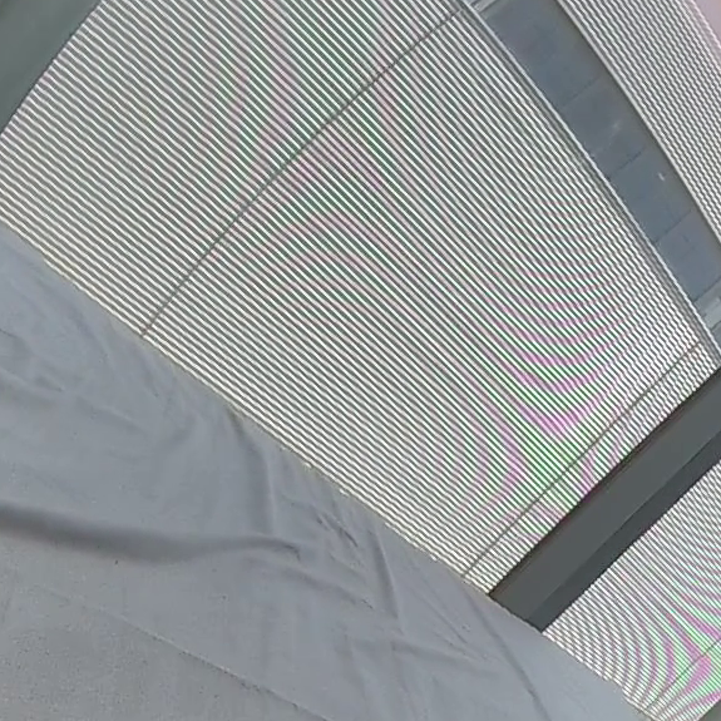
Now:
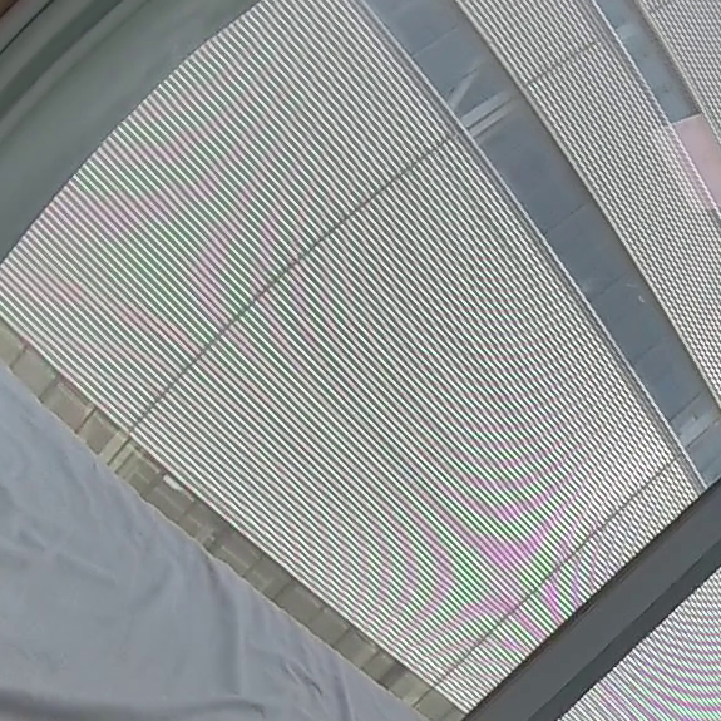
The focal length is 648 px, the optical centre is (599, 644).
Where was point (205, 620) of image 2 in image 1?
[232, 467]
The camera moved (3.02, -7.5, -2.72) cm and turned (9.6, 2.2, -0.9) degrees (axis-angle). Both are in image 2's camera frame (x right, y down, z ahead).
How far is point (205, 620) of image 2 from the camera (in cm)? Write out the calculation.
In image 1: (232, 467)
Lens distortion: too large to triangulate
Depth: about 78.6 cm
